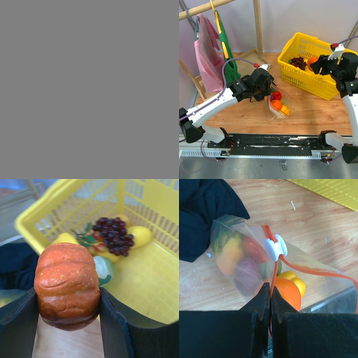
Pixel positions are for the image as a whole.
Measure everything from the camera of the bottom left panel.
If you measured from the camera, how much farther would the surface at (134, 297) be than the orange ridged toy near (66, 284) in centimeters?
It's 35.4 cm deeper.
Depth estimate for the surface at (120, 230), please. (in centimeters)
The camera is 43.3 cm from the surface at (120, 230).
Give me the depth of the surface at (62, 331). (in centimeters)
About 45.3 cm.
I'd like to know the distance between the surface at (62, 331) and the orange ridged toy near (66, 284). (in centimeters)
That's roughly 38.7 cm.
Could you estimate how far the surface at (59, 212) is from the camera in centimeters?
37.5 cm.
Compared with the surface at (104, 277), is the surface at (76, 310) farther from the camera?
No
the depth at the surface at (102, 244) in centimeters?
The camera is 44.2 cm from the surface at (102, 244).
